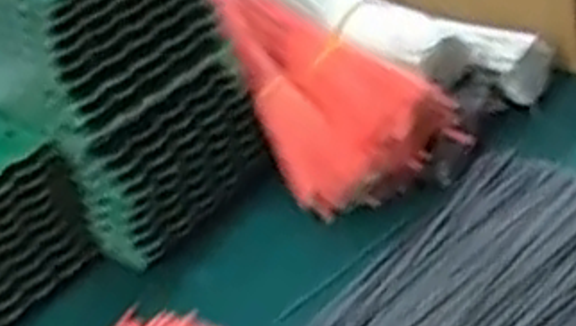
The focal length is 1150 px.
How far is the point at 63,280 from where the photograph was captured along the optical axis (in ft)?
1.87

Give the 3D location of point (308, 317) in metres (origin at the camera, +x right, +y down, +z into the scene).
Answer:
(0.009, 0.069, 0.518)

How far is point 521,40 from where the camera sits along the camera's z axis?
0.61 meters

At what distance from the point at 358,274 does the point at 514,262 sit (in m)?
0.07

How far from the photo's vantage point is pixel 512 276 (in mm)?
513

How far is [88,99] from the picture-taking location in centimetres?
52.0

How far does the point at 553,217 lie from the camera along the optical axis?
0.54 m

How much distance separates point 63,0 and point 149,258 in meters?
0.14

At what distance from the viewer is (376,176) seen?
0.57 m

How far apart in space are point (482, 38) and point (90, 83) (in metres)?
0.22

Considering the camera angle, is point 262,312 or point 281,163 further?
point 281,163

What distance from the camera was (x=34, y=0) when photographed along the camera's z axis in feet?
1.63

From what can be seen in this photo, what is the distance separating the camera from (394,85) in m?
0.56

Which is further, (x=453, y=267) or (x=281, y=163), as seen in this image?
(x=281, y=163)

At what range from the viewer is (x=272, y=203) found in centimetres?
59.6

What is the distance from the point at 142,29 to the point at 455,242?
0.577ft

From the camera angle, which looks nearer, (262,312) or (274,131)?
(262,312)

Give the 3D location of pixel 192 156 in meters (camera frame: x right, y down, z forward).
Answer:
(-0.047, -0.003, 0.575)

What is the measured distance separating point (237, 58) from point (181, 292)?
125 mm

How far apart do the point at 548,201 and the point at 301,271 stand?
0.408 ft

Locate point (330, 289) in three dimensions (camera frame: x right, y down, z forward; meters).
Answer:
(0.020, 0.058, 0.532)
